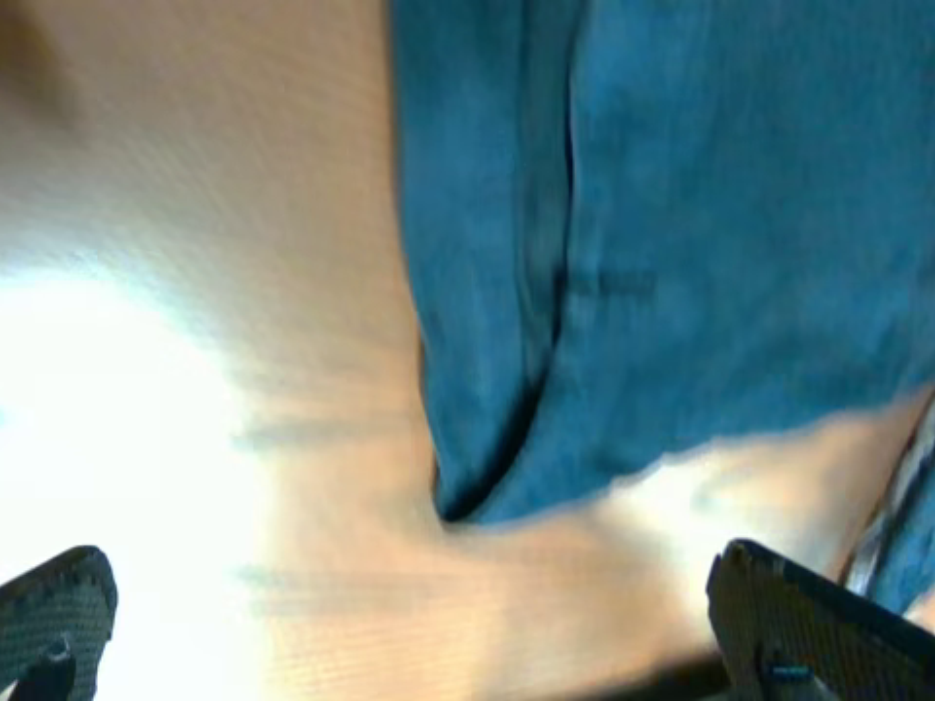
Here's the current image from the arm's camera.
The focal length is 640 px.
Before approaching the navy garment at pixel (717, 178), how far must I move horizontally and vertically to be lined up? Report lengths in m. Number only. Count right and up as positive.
(0.115, 0.026)
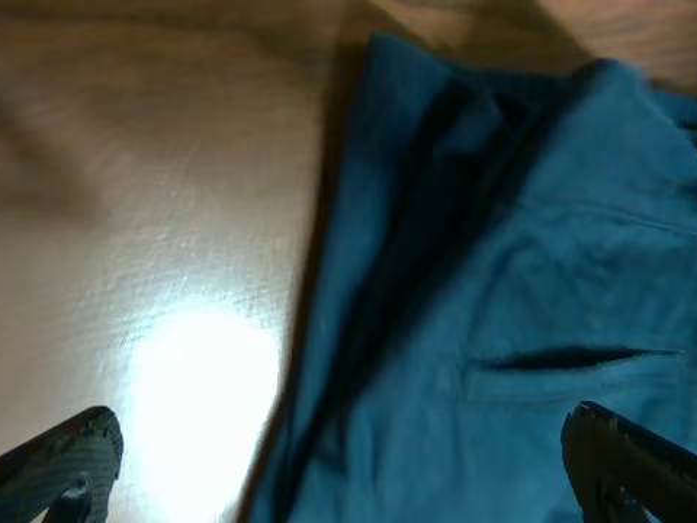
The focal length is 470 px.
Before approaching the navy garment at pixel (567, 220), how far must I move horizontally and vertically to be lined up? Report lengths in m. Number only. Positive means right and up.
(0.085, 0.009)
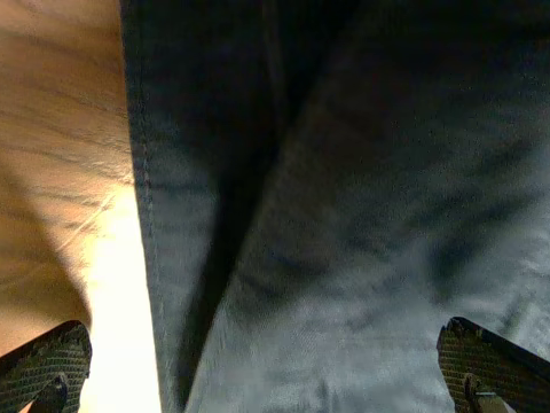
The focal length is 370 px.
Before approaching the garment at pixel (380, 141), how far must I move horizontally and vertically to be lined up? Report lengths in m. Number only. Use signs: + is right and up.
(0.032, 0.044)
